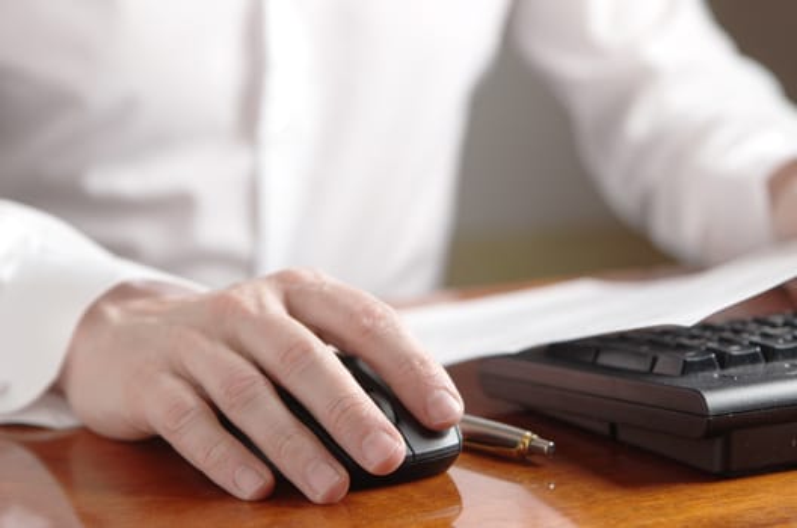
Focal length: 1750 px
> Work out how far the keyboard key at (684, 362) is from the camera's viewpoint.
roughly 67.8 centimetres
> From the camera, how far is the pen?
roughly 70.0 centimetres
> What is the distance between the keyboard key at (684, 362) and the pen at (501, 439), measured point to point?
roughly 7.9 centimetres
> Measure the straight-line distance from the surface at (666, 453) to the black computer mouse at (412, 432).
roughly 10.2 centimetres
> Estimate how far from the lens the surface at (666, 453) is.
roughly 68.6 centimetres
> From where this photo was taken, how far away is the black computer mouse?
roughly 66.7 centimetres
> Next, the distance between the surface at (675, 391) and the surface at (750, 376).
roughly 3.1 centimetres
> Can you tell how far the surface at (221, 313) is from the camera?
roughly 72.9 centimetres
